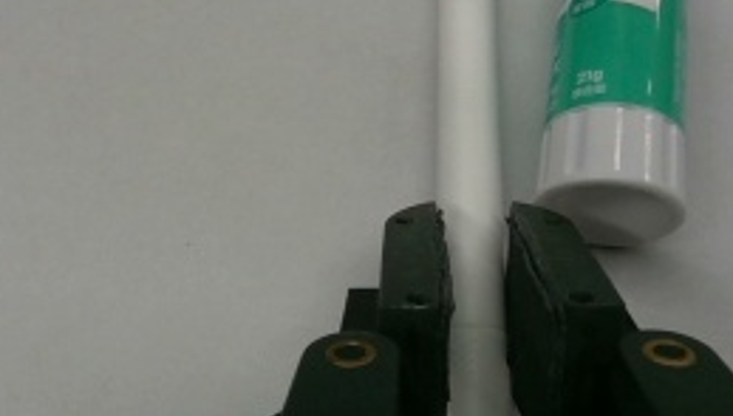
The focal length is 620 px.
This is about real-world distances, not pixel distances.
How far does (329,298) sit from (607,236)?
53mm

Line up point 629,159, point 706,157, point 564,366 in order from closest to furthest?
point 564,366 → point 629,159 → point 706,157

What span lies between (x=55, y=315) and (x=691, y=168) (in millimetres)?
129

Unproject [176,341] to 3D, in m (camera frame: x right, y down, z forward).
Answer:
(-0.035, 0.025, 0.119)

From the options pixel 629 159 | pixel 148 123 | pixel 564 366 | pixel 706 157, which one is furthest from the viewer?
pixel 148 123

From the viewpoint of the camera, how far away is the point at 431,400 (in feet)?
0.237

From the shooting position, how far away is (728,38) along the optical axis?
0.130 meters

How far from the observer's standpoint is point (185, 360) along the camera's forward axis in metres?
0.117

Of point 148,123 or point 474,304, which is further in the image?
point 148,123

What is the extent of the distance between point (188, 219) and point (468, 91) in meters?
0.063

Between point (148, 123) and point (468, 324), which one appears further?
point (148, 123)

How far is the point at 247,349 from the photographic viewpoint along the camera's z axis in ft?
0.380

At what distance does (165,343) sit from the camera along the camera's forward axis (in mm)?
119

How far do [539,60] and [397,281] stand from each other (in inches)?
3.03

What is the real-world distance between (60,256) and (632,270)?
0.114 metres

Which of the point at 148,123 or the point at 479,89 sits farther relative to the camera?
the point at 148,123

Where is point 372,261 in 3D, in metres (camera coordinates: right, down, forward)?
(0.001, 0.010, 0.120)

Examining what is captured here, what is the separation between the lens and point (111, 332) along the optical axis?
0.122 meters

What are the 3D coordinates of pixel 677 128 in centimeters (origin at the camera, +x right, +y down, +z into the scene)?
(5.2, -1.3, 9.9)

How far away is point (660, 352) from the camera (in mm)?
66

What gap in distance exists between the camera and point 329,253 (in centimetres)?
12.2

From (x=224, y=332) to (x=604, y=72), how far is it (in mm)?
83

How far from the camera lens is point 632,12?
106 mm
